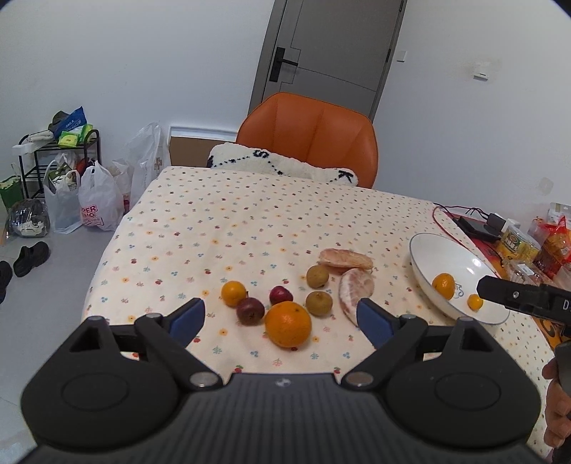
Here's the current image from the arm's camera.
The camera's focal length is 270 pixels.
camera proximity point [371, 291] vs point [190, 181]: Point [371, 291].
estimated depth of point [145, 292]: 23.8 centimetres.
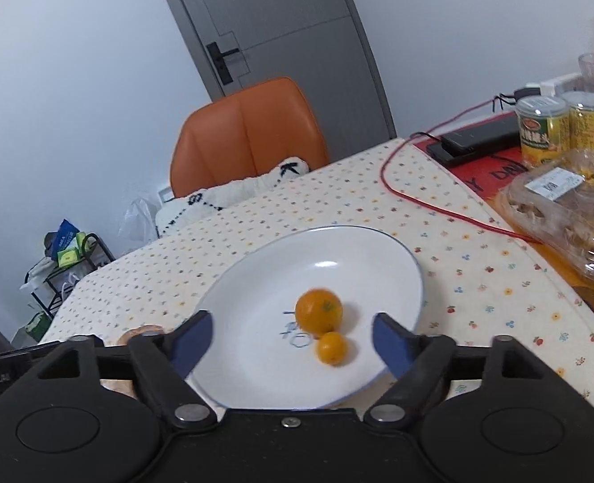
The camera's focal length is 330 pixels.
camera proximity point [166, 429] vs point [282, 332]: Point [166, 429].
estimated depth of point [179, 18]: 131.2 centimetres.
